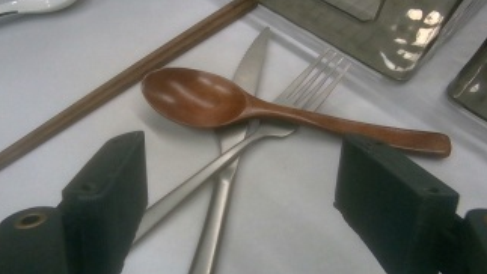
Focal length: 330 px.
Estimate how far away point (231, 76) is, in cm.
23.1
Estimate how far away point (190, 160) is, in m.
0.198
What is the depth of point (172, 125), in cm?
21.2
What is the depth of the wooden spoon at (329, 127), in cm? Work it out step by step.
Actual size: about 18.1 cm
Edge pixels: (142, 86), (449, 154)
Size in pixels = sqrt((449 - 142)^2 + (154 - 86)^2) = 314 px
Depth = focal length * actual size / size in pixels = 330 * 18.1 / 314 = 19.0 cm
